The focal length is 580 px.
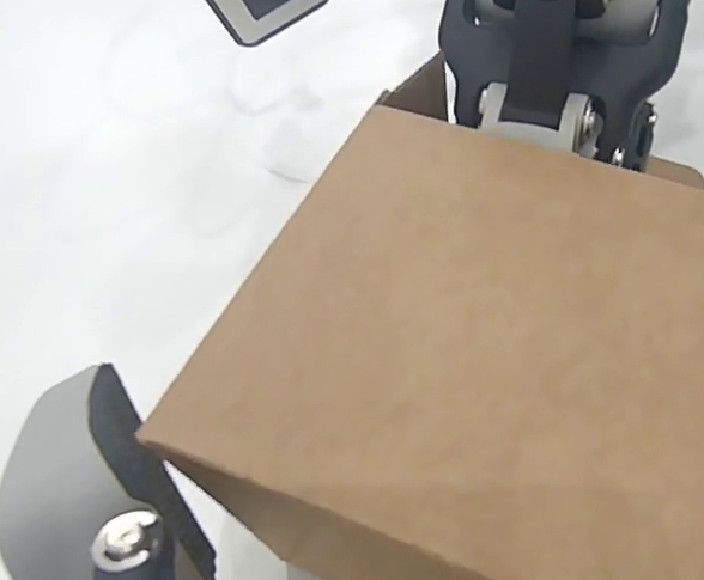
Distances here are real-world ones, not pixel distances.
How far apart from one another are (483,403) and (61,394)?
0.236ft

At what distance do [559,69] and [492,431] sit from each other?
7.1cm

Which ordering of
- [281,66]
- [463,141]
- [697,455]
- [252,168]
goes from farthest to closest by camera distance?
[281,66]
[252,168]
[463,141]
[697,455]

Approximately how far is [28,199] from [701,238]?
243 millimetres

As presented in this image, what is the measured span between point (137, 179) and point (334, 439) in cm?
19.1

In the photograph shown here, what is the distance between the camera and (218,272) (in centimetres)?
21.1

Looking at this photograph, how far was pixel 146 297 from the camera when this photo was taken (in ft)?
0.69

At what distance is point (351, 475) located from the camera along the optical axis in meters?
0.08

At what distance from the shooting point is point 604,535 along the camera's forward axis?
67 mm

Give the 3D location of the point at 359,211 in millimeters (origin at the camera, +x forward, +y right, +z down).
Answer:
(112, 2, -14)

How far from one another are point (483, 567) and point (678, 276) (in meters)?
0.06

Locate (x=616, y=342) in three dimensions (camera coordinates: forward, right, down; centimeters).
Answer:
(8.3, 4.0, 0.8)

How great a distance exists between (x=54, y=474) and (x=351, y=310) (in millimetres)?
51

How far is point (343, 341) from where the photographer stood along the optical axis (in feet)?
0.31

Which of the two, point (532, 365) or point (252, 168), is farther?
point (252, 168)

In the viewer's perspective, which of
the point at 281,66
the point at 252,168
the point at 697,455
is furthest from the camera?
the point at 281,66

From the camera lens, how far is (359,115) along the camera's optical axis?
0.825 feet

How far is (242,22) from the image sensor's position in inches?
7.13

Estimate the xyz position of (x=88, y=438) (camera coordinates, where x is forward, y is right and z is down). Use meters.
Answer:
(0.094, -0.041, 0.023)

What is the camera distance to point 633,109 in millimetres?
113

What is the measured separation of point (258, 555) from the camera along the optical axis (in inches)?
5.86

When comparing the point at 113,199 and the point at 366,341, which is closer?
the point at 366,341

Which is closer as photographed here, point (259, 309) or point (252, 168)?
point (259, 309)
